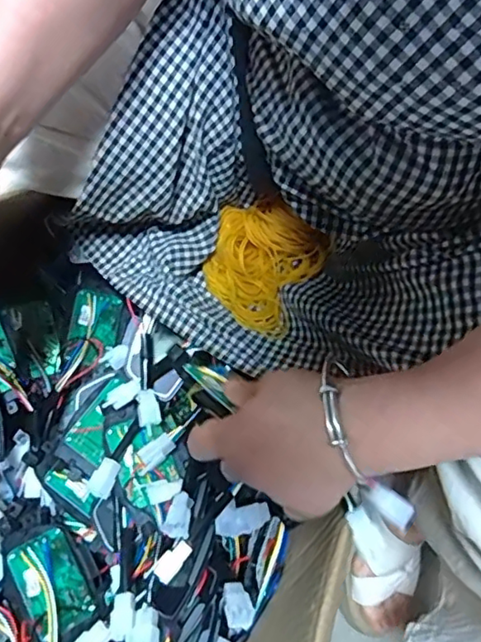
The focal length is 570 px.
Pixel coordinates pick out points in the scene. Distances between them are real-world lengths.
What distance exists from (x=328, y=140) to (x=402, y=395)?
160mm

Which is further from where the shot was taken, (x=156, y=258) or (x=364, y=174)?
(x=156, y=258)

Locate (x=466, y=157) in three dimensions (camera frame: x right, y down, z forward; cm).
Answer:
(13.2, -9.6, 32.5)

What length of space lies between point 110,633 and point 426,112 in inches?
17.32

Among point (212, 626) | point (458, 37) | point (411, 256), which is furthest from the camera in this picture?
point (212, 626)

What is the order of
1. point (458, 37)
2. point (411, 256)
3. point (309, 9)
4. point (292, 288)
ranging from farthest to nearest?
point (292, 288)
point (411, 256)
point (309, 9)
point (458, 37)

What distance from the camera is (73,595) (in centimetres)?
49.8

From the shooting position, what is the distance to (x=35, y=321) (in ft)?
1.915

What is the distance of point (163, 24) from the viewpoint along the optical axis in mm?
436

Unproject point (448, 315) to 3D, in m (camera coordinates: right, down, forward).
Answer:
(0.146, -0.004, 0.398)

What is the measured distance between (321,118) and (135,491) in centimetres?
34.7

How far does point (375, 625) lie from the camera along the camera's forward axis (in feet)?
2.207

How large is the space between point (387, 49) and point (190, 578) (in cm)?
40.6

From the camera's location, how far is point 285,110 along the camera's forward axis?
0.364 meters

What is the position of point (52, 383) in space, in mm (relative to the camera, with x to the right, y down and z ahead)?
(-188, 61, 577)

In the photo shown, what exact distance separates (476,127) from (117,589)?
44.5 cm

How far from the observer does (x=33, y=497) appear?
0.551 meters

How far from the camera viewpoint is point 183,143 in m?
0.464

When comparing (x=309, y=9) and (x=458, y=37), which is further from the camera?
(x=309, y=9)

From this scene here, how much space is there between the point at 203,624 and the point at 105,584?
9.8 centimetres

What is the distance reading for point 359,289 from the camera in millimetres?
489

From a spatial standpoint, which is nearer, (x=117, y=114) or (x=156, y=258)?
(x=117, y=114)

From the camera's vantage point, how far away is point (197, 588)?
46.8 cm
